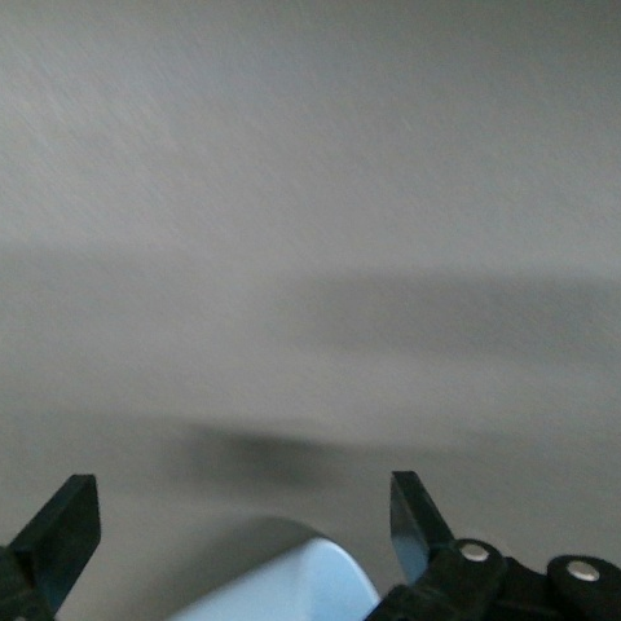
Based on the wrist camera, what up or down move of the end effector aligns it with the light-blue cup? Answer: Down: 2.0 inches.
In which direction and by how much should the end effector translate sideways to align with the light-blue cup? Answer: Right: 1.0 inches.
Along the gripper's forward direction, how far do the fingertips have left to the light-blue cup? Answer: Roughly 1.5 inches.
